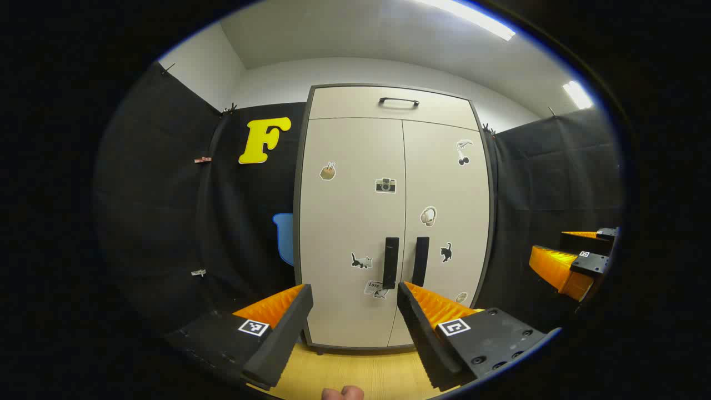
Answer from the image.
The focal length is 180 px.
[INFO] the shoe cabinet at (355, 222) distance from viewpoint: 16 inches.
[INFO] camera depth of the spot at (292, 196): 32 inches.
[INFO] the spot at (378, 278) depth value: 16 inches.
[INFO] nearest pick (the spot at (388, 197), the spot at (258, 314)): The spot at (258, 314).
